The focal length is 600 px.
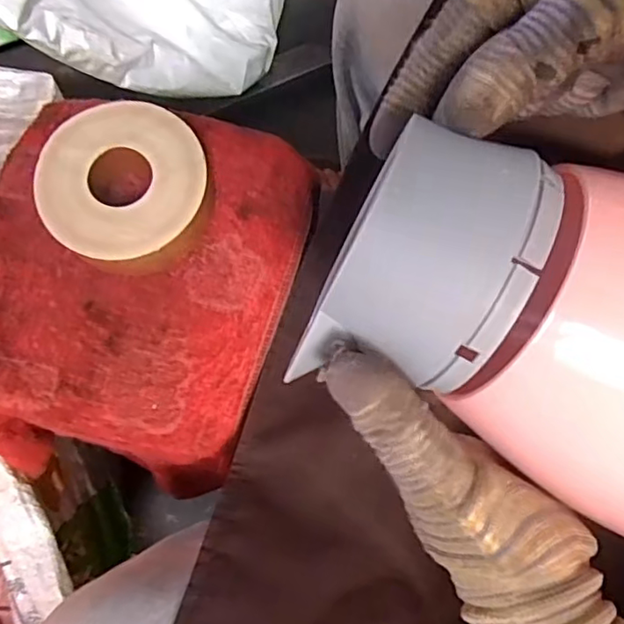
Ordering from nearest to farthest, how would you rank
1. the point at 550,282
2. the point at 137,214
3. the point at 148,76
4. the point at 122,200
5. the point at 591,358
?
the point at 550,282 < the point at 591,358 < the point at 137,214 < the point at 122,200 < the point at 148,76

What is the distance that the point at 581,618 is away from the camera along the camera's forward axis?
0.206 metres

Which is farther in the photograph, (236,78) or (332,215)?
(236,78)

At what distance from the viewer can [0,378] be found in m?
0.352

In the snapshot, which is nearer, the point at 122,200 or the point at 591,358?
the point at 591,358

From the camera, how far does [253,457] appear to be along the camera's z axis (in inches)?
12.70

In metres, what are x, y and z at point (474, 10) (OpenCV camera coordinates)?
(0.059, -0.110, 0.218)

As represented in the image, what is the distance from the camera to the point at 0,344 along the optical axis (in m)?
0.359

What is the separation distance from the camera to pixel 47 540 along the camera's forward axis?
41.5cm

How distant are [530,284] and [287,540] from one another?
6.63 inches

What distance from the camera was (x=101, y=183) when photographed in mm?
377

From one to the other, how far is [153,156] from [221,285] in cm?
8.6

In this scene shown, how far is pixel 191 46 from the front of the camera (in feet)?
2.339

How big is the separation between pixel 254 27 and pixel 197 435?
0.540 metres

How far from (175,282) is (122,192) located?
7.0 cm

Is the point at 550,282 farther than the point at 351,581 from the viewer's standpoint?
No

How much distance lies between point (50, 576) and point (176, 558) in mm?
174

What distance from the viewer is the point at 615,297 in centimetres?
20.8

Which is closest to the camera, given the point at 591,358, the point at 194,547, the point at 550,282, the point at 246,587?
the point at 550,282

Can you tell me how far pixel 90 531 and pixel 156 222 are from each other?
0.291 m

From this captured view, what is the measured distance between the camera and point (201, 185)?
351 mm

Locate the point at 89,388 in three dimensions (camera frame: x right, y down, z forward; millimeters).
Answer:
(-130, 45, 350)

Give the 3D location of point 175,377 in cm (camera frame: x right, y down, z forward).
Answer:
(-8.0, 3.8, 35.2)
